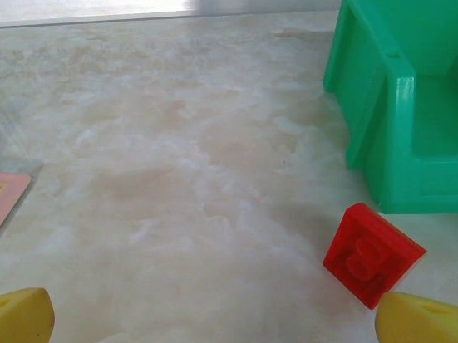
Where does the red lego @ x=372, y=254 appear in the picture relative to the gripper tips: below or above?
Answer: above
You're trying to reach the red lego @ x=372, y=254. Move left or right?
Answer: right
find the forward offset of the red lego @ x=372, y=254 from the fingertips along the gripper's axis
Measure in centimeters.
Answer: about 4.3 cm
